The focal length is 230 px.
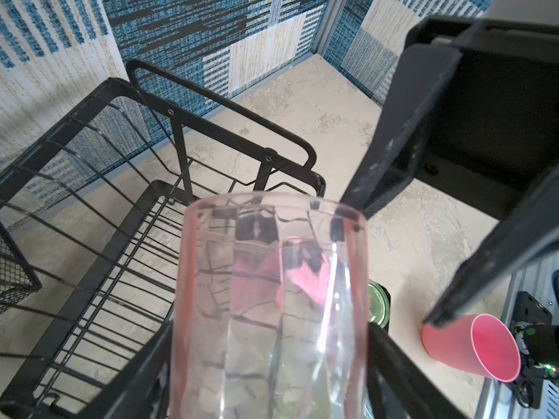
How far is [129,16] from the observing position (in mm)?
288

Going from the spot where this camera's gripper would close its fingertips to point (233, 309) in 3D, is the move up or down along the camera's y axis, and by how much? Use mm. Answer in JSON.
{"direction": "up", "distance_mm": 21}

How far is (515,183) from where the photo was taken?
0.11 metres

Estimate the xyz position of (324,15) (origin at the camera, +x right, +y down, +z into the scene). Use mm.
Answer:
(122, -500, 635)

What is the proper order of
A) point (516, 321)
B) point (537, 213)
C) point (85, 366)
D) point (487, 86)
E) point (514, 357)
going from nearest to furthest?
point (537, 213) < point (487, 86) < point (85, 366) < point (514, 357) < point (516, 321)

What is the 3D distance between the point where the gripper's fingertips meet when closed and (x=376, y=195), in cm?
7.5

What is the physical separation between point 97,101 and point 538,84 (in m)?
0.27

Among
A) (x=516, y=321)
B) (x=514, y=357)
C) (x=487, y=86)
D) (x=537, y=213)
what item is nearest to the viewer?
(x=537, y=213)

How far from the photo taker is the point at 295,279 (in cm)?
6.8

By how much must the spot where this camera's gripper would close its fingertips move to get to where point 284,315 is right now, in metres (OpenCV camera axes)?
(0.007, -0.021, -0.029)

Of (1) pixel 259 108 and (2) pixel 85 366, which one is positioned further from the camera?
(1) pixel 259 108

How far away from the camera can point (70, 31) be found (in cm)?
25.2

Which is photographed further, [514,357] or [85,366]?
[514,357]

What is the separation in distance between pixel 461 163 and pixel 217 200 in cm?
11.8

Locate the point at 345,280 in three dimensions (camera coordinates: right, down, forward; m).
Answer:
(0.021, 0.021, 0.076)

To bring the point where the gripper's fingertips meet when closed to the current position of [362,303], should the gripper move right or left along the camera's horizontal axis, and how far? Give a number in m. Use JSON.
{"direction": "right", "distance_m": 0.033}

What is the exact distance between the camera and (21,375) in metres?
0.23

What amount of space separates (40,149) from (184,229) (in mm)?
167

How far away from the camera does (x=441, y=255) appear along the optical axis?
525 mm

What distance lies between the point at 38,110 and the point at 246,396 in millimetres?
402

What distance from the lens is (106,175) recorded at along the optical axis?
1.348 ft

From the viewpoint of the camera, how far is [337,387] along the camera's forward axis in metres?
0.07

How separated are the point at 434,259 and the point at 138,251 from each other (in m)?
0.58

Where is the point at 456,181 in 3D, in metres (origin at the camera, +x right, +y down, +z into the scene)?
(0.090, -0.014, 0.124)

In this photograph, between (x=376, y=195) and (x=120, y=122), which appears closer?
(x=376, y=195)

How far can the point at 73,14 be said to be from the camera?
0.24 m

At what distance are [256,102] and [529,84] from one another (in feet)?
1.74
